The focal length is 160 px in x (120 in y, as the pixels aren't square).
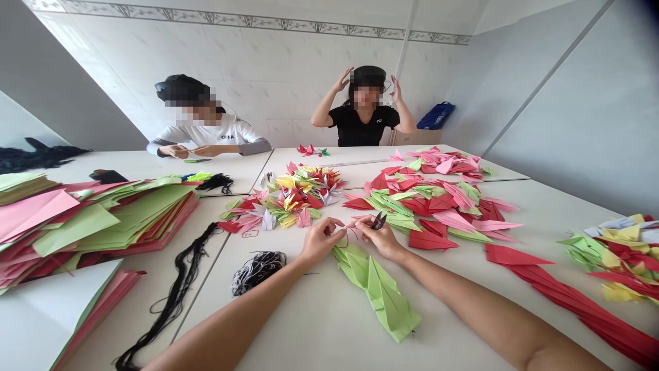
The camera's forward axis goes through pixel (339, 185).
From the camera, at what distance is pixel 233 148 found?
0.886 meters

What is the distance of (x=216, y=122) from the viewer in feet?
2.790

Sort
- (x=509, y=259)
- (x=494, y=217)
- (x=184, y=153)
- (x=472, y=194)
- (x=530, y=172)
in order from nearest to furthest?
(x=509, y=259), (x=494, y=217), (x=472, y=194), (x=184, y=153), (x=530, y=172)

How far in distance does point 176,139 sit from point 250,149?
1.548 feet

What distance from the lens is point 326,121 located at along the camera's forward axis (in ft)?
3.206

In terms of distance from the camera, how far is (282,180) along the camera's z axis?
21.95 inches

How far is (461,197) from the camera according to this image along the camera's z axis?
0.522m

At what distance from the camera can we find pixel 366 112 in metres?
1.062

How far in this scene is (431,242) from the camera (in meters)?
0.396

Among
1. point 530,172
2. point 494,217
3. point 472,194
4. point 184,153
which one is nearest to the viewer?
point 494,217

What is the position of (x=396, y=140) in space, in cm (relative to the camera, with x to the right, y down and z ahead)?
(73.3, -77.9, 210.7)

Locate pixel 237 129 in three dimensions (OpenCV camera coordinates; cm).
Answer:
(-61.3, -44.4, 97.2)

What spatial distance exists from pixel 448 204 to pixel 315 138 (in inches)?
71.25

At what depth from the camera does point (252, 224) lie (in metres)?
0.449

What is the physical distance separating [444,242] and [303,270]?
0.335 metres

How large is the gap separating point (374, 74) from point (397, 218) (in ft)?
2.857

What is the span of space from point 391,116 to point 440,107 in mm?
1189

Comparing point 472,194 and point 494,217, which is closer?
point 494,217

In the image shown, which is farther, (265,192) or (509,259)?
(265,192)

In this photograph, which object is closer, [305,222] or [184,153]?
[305,222]

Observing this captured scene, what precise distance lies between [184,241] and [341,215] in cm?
41.1

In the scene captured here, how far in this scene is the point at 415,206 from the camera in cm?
49.5

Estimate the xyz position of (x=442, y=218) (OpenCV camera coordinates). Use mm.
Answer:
(296, 124, 472)
